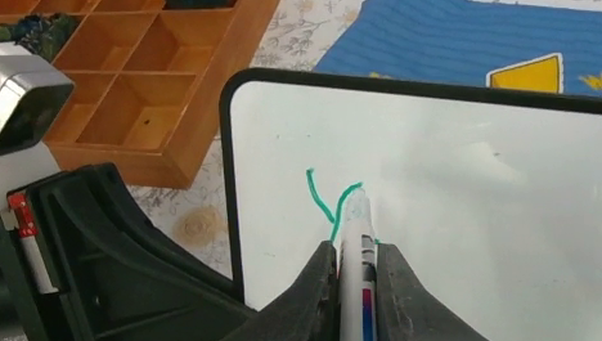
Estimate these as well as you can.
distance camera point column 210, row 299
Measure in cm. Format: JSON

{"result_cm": 28.7}

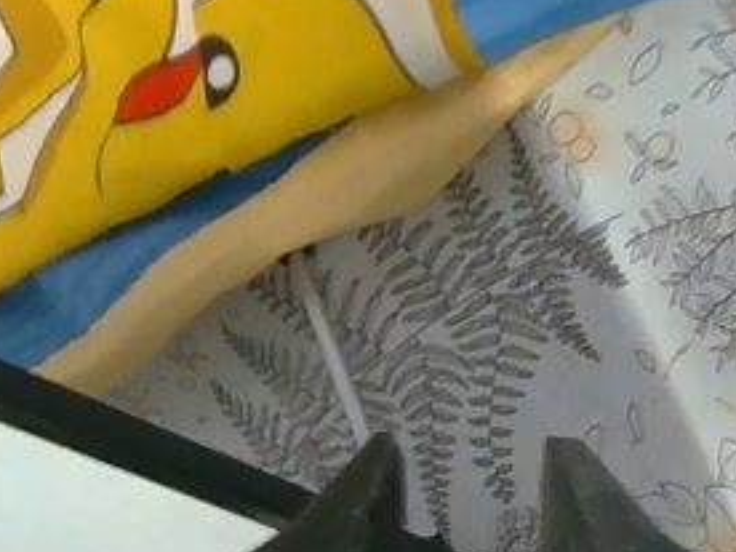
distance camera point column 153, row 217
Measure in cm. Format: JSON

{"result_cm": 32.8}

